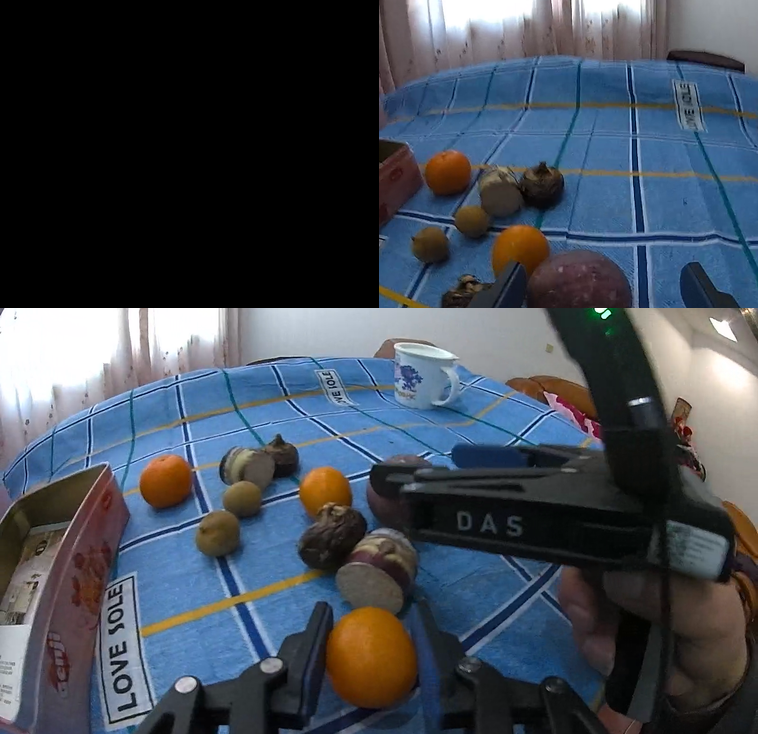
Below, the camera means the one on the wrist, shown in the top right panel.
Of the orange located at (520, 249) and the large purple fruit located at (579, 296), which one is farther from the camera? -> the orange
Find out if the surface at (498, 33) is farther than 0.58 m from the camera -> yes
